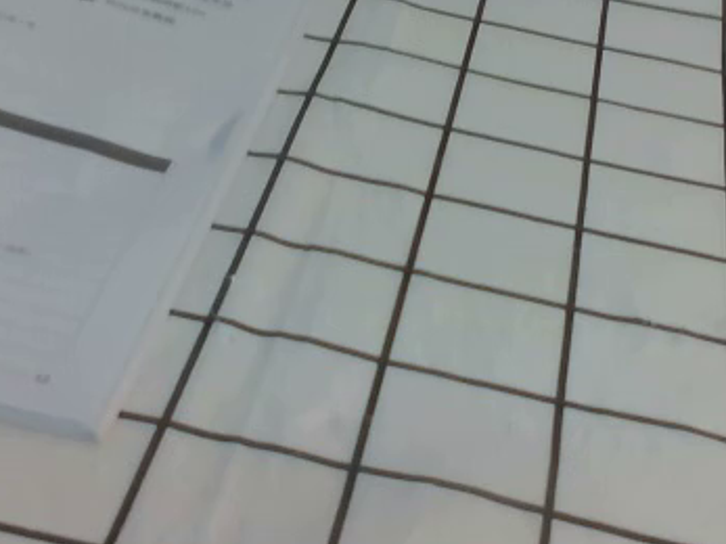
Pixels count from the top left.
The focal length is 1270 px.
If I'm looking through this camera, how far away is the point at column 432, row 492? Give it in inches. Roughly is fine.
In this image, the depth of the point at column 432, row 492 is roughly 13 inches.
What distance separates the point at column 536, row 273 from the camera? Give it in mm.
From the lens, the point at column 536, row 273 is about 392 millimeters away.
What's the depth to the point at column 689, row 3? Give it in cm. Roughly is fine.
The camera is separated from the point at column 689, row 3 by 54 centimeters.
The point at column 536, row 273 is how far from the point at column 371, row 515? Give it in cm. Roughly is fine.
The direct distance between the point at column 371, row 515 and the point at column 536, row 273 works out to 11 centimeters.
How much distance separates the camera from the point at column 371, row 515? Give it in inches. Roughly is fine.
Measured from the camera, the point at column 371, row 515 is 12 inches away.
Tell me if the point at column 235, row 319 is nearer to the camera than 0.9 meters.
Yes.
